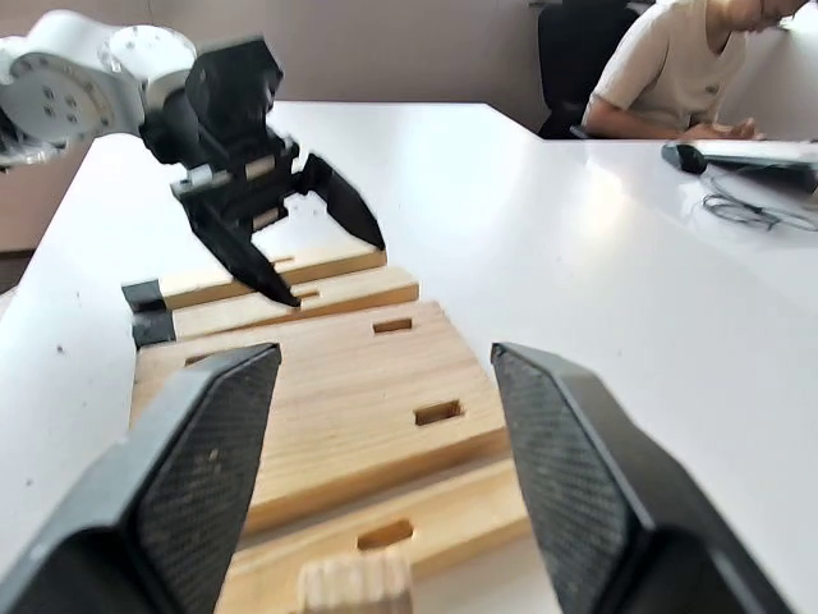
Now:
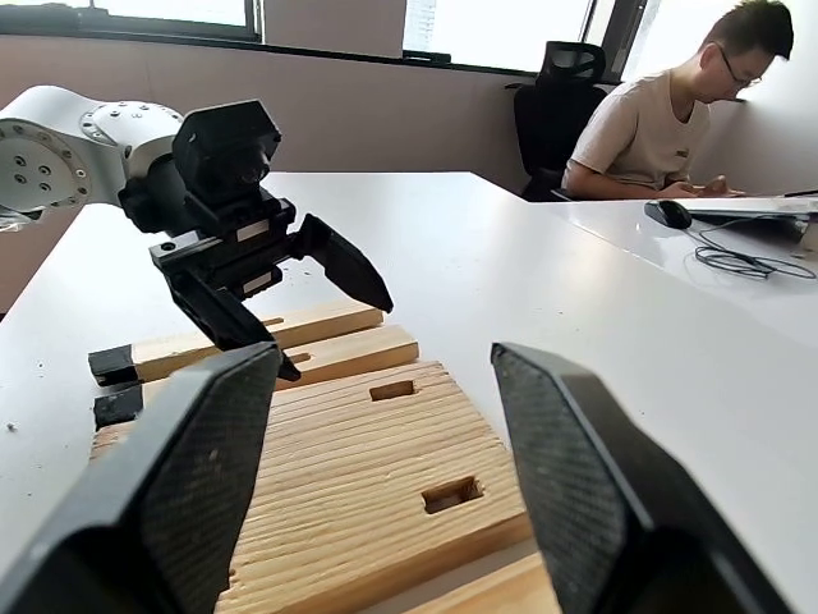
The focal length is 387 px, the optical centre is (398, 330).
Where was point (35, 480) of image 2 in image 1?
[86, 392]
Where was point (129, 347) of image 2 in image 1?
[157, 282]
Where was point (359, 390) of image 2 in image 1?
[363, 325]
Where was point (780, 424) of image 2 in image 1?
[745, 368]
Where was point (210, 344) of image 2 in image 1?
[227, 277]
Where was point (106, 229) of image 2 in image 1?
[119, 163]
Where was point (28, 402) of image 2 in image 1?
[70, 327]
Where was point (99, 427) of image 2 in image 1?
[139, 349]
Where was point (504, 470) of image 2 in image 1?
[485, 395]
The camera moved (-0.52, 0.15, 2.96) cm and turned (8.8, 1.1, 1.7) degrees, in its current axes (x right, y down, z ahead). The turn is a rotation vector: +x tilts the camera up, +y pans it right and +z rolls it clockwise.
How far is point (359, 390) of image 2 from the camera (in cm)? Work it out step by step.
Same point in image 1: (363, 325)
Lens distortion: small
Without the rotation = (363, 325) rotated by (-8.8, -1.1, -1.7) degrees = (356, 386)
Shift in y = 386 - 390 = -4 px, too small to triangulate
Depth ~ 27.2 cm
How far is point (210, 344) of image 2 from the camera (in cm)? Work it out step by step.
Same point in image 1: (227, 277)
Lens distortion: small
Without the rotation = (227, 277) rotated by (-8.8, -1.1, -1.7) degrees = (219, 342)
Shift in x = 219 - 210 = 9 px, too small to triangulate
Depth ~ 31.3 cm
